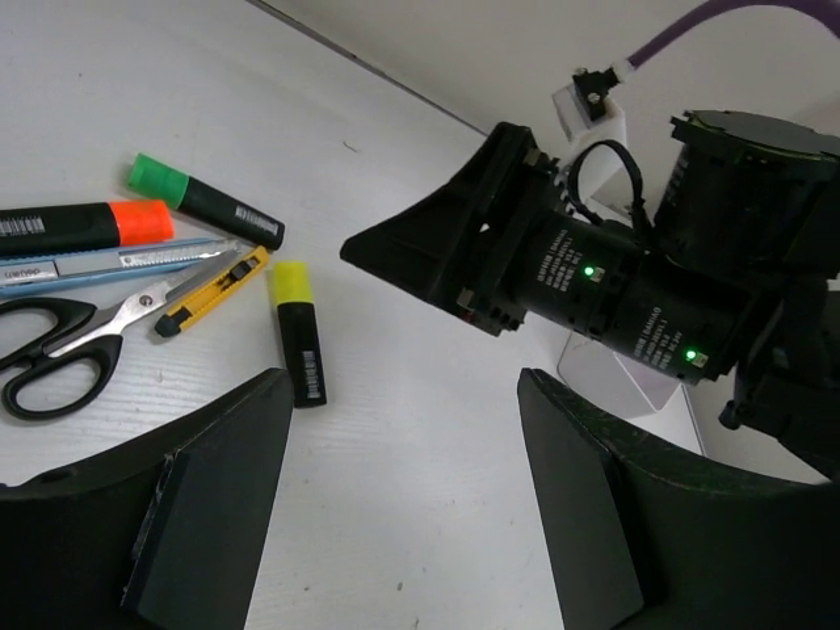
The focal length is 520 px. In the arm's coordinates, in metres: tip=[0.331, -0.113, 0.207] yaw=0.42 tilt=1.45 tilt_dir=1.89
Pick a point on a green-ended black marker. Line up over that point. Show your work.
Green-ended black marker: pixel (155, 180)
Going straight down, the gripper lands at: (185, 493)
Error right in the image ~ -0.065 m
Error up in the image ~ 0.179 m
Image right, in the arm's axes = (cos(yaw), sin(yaw)) = (cos(0.42), sin(0.42)) = (0.913, 0.408)
Image up, in the arm's axes = (-sin(yaw), cos(yaw)) = (-0.408, 0.913)
Move = error right * image right + error up * image up = -0.065 * (0.913, 0.408) + 0.179 * (-0.408, 0.913) = (-0.132, 0.137) m
New position = tip + move = (0.331, -0.113) + (-0.132, 0.137) = (0.199, 0.024) m
Length of the move = sqrt((-0.132)**2 + 0.137**2) = 0.190 m
Lined up already (within 0.02 m)? 0.190 >= 0.02, so no
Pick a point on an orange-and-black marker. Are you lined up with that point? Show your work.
Orange-and-black marker: pixel (114, 223)
Going straight down, the gripper lands at: (185, 493)
Error right in the image ~ -0.077 m
Error up in the image ~ 0.137 m
Image right, in the arm's axes = (cos(yaw), sin(yaw)) = (cos(0.42), sin(0.42)) = (0.913, 0.408)
Image up, in the arm's axes = (-sin(yaw), cos(yaw)) = (-0.408, 0.913)
Move = error right * image right + error up * image up = -0.077 * (0.913, 0.408) + 0.137 * (-0.408, 0.913) = (-0.126, 0.094) m
New position = tip + move = (0.331, -0.113) + (-0.126, 0.094) = (0.205, -0.019) m
Length of the move = sqrt((-0.126)**2 + 0.094**2) = 0.157 m
Lined up (within 0.02 m)? 0.157 >= 0.02, so no
